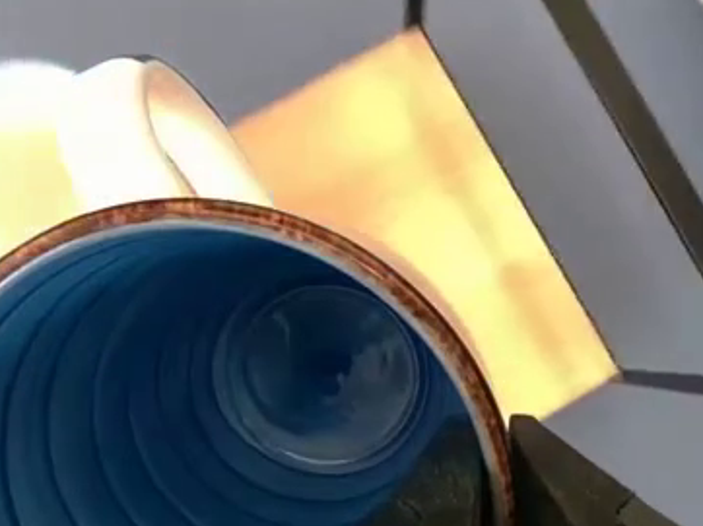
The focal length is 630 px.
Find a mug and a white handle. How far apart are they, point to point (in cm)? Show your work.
Mug: pixel (189, 385), depth ≈ 14.3 cm
White handle: pixel (146, 144), depth ≈ 10.4 cm
Difference across the image ≈ 4.4 cm
Depth difference = 14.3 − 10.4 = 3.9 cm
Distance = √(difference across the image² + depth difference²) = √(4.4² + 3.9²) = 5.9 cm
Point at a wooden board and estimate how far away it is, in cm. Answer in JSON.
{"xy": [366, 150], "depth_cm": 30.6}
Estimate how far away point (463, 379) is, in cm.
8.4
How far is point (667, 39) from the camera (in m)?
0.359
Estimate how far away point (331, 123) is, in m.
0.306
